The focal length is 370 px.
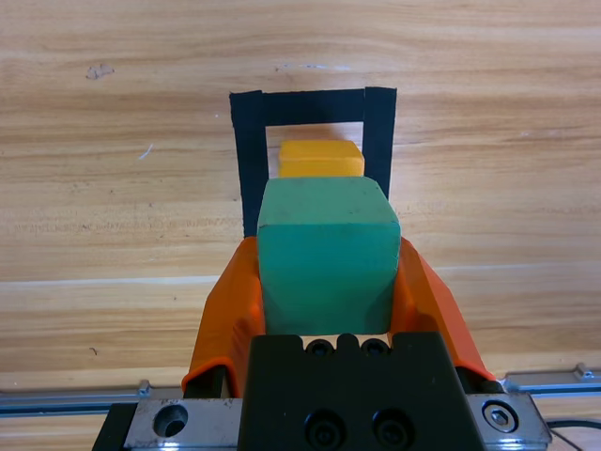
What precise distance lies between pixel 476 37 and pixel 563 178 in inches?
4.63

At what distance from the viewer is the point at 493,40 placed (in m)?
0.215

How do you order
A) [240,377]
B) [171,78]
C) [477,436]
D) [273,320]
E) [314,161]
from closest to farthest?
[477,436] → [240,377] → [273,320] → [314,161] → [171,78]

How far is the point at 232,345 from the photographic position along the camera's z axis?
9.1 centimetres

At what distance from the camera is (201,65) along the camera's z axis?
21.8 cm

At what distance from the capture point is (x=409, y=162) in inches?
9.66

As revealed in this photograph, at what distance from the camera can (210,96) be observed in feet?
0.740

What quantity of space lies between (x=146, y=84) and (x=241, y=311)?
0.181m

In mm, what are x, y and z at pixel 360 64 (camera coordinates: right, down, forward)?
(36, -98, 219)

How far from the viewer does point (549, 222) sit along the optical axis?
0.267m

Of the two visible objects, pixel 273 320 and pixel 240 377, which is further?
pixel 273 320

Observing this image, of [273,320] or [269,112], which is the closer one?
[273,320]

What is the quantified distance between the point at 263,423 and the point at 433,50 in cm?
22.4

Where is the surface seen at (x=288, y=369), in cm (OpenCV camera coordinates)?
(-0.2, 2.8, 7.3)

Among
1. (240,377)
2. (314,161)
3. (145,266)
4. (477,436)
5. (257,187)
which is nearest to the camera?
(477,436)

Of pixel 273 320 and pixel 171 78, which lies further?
pixel 171 78

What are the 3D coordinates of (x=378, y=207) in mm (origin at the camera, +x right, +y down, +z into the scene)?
(24, -6, 112)

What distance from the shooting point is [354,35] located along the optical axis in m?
0.213

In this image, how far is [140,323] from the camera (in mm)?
298

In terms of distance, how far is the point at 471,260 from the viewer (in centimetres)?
27.9

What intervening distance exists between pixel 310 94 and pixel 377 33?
51 millimetres

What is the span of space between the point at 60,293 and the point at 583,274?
40.9 cm
